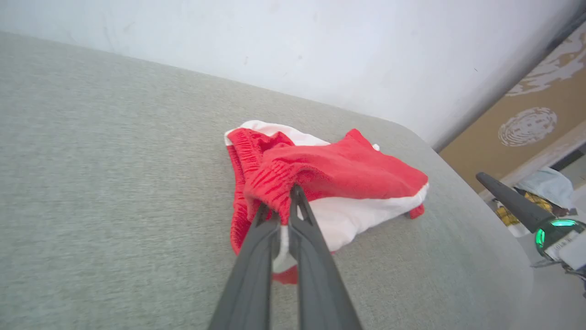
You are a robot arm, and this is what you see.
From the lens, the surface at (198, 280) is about 15.2 centimeters away.
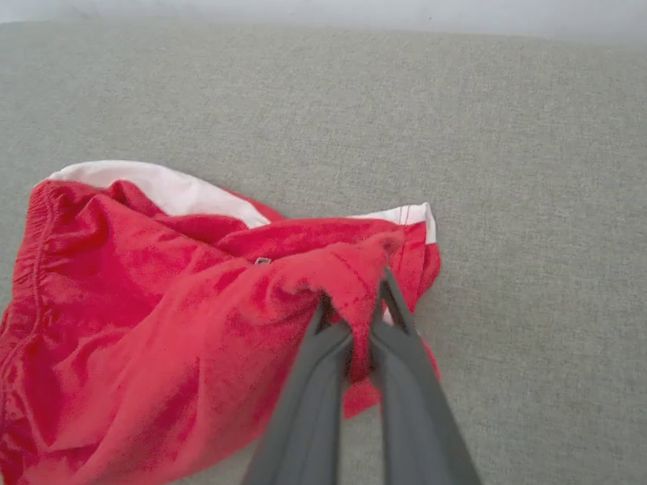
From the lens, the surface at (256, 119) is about 32.3 centimeters away.
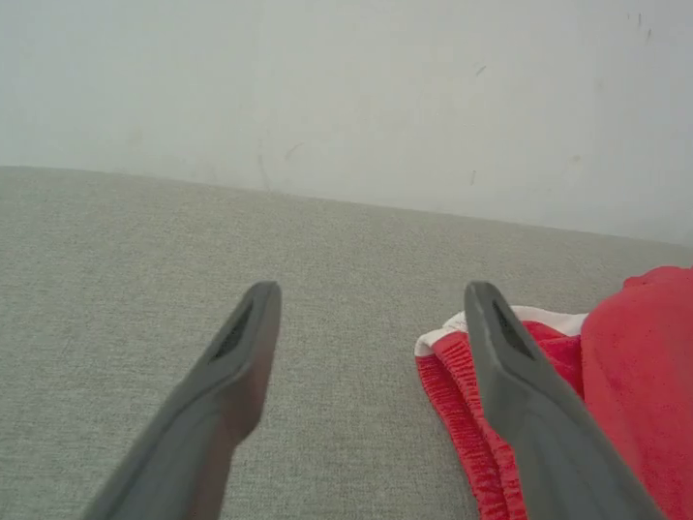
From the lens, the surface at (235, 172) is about 59.0 centimeters away.
